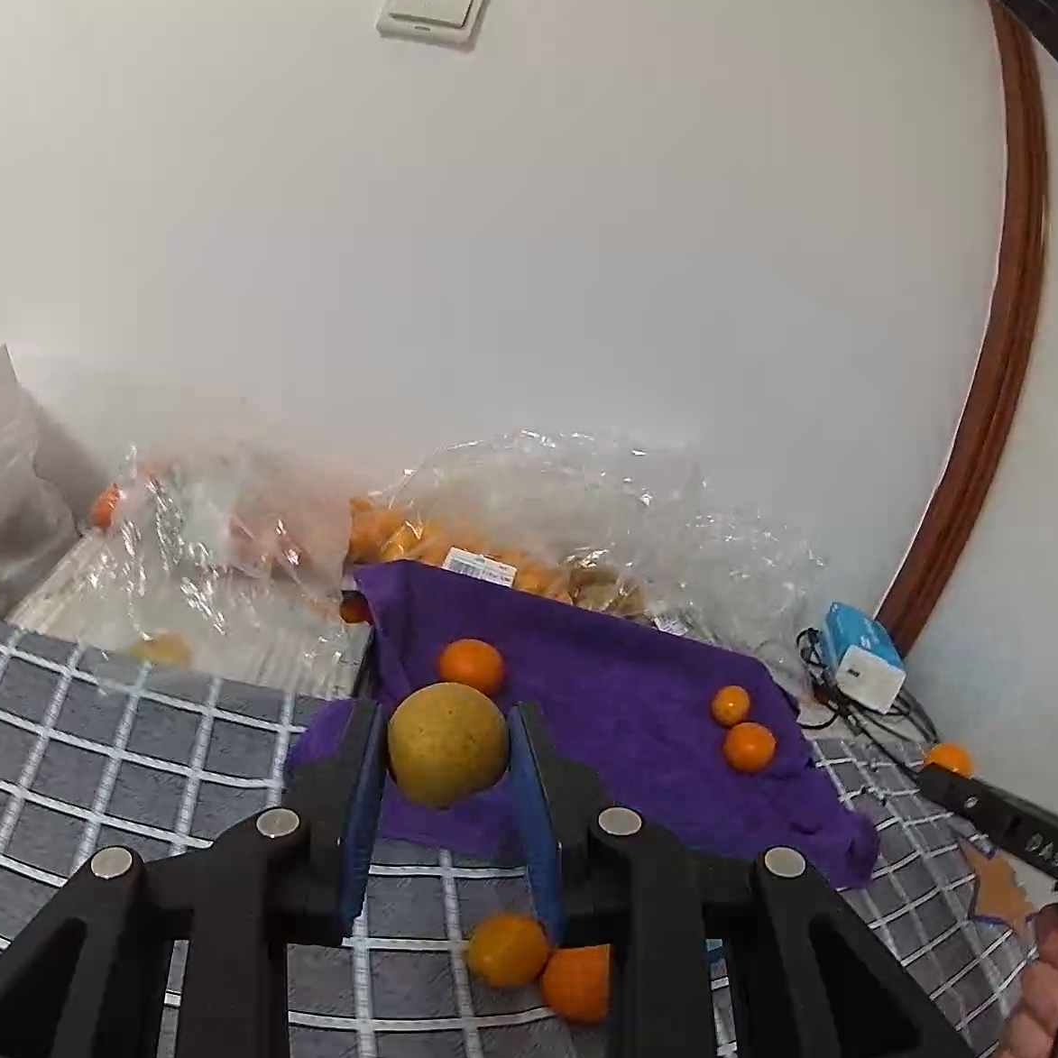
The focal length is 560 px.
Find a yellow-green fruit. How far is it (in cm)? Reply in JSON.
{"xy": [446, 732], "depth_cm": 10.5}
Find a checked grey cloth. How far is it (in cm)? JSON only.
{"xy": [41, 753], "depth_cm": 21.0}
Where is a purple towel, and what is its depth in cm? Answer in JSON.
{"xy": [622, 692], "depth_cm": 39.3}
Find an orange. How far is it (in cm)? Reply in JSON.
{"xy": [507, 944], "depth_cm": 18.6}
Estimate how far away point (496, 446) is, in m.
0.445
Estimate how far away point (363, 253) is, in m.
0.423
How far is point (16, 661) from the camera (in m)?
0.235
